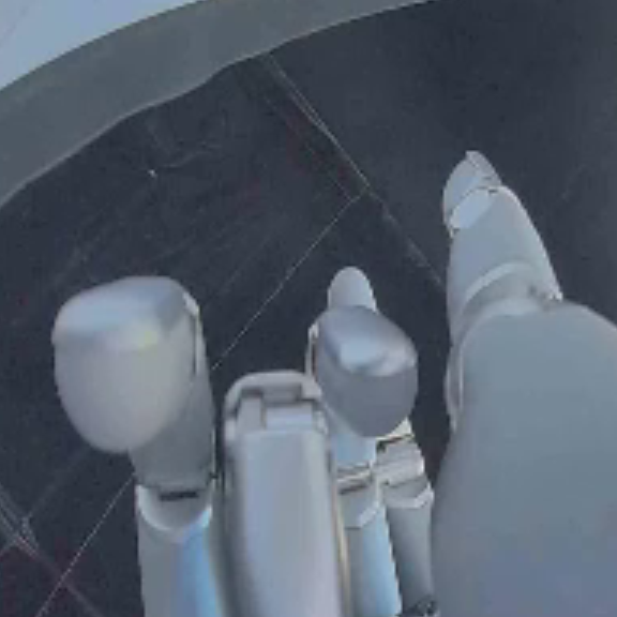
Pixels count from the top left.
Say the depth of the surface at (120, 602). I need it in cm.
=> 61.7 centimetres.
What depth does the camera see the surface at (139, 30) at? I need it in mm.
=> 256 millimetres.
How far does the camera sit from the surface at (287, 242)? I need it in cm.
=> 91.8 centimetres.
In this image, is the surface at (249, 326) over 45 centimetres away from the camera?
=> Yes.
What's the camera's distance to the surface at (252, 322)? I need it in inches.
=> 33.4 inches.
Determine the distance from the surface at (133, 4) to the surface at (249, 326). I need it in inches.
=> 24.9 inches.
